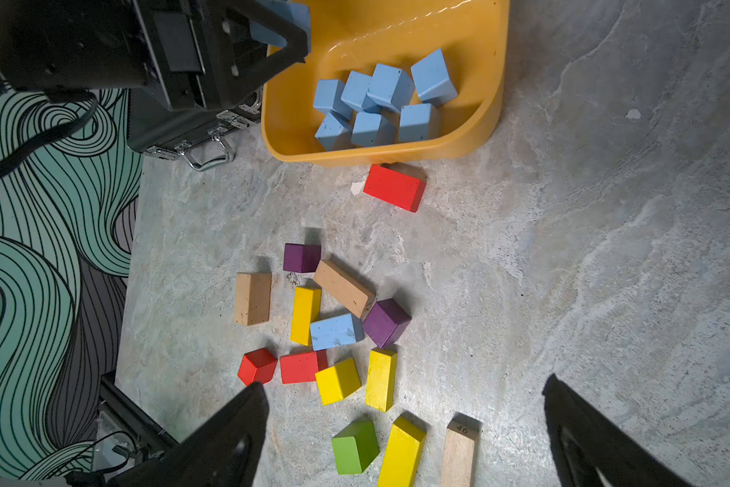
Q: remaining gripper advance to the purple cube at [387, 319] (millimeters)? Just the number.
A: 133
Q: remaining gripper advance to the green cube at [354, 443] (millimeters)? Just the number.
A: 91
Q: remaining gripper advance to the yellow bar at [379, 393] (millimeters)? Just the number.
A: 116
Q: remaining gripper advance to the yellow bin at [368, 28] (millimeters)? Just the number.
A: 316
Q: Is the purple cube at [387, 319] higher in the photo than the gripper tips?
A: yes
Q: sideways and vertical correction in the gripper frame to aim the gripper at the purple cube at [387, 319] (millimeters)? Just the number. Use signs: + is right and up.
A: (-11, -86)
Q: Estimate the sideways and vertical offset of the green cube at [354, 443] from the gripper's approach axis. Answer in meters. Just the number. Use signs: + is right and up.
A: (-0.042, -0.190)
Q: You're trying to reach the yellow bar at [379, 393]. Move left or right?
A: left
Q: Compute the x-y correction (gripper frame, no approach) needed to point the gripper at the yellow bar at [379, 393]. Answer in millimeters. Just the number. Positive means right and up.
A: (-20, -158)
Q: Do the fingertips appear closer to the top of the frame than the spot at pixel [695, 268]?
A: no
